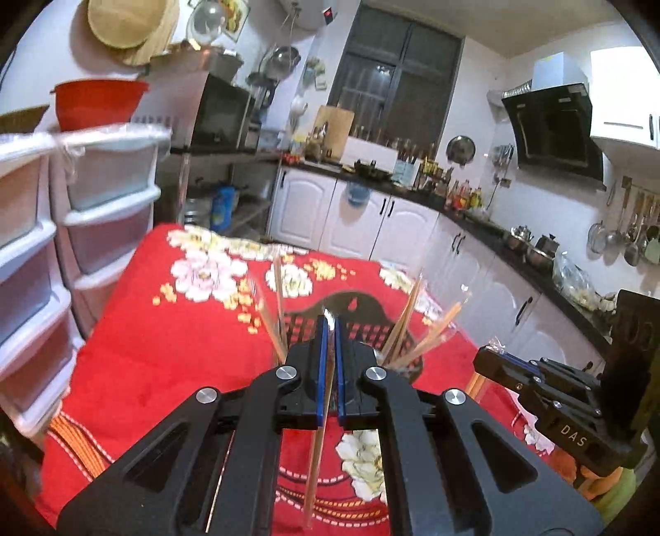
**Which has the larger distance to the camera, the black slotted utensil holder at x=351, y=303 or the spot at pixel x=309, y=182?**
the spot at pixel x=309, y=182

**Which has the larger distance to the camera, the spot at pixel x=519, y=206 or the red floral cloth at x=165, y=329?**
the spot at pixel x=519, y=206

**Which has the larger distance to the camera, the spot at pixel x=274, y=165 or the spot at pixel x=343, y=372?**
the spot at pixel x=274, y=165

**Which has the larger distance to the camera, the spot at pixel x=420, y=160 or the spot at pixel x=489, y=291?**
the spot at pixel x=420, y=160

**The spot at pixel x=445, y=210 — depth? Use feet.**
5.6 ft

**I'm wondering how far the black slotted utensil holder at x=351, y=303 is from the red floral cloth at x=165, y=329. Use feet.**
1.0 ft

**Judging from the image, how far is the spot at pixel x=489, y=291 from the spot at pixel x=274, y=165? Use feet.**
5.1 ft

